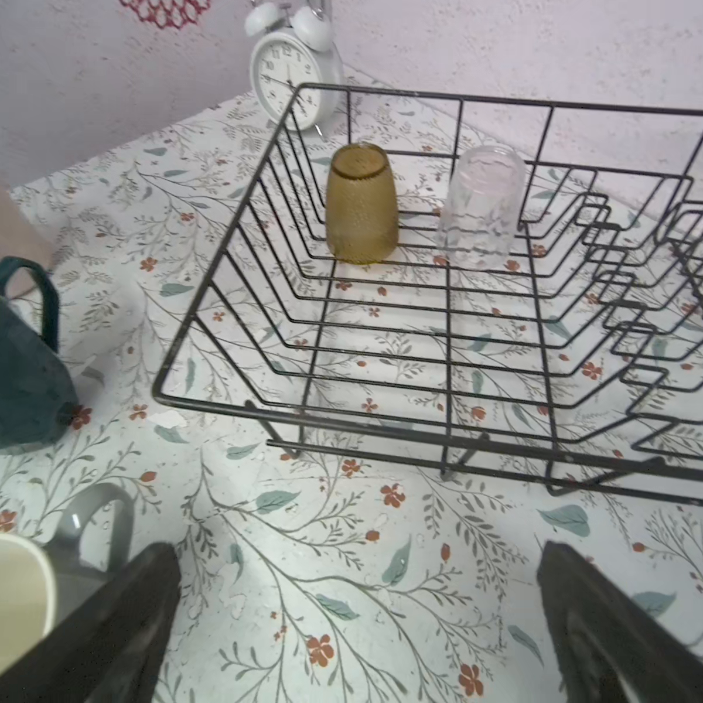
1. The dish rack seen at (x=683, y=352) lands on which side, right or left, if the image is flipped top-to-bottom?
Right.
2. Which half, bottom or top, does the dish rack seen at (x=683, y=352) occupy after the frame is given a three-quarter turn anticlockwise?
Bottom.
